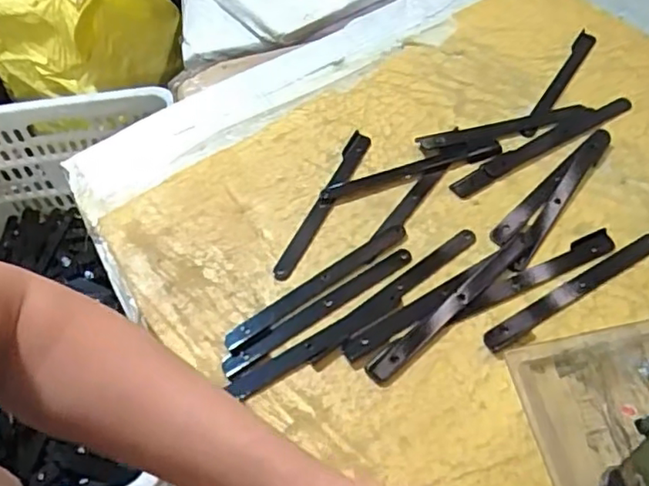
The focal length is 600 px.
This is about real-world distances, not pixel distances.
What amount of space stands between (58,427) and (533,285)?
444 millimetres

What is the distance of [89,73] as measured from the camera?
3.595 ft

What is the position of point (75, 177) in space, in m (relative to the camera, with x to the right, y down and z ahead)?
(-0.315, -0.084, 0.748)

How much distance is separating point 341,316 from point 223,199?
201 millimetres

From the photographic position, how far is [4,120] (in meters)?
0.948

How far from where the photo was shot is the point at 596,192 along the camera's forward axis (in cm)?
66.0

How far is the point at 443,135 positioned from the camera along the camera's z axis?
716mm

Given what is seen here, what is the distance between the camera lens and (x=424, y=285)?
0.609 metres

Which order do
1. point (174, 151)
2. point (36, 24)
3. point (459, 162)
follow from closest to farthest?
point (459, 162) < point (174, 151) < point (36, 24)

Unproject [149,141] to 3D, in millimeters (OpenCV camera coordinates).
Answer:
(-232, -136, 785)

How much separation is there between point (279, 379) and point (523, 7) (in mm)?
651

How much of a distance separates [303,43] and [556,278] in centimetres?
50.4

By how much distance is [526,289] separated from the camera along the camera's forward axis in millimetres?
603

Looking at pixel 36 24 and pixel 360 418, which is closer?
pixel 360 418

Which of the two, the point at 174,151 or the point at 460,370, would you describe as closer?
the point at 460,370

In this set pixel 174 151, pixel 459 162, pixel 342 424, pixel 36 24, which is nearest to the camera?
pixel 342 424

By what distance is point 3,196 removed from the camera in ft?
3.546

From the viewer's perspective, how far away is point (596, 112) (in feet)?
2.401

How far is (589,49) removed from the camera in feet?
2.627

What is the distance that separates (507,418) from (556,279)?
0.498 ft

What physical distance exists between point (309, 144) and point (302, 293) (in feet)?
0.672

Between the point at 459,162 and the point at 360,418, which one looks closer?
the point at 360,418

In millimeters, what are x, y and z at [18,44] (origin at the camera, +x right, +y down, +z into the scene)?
(-573, -373, 1082)
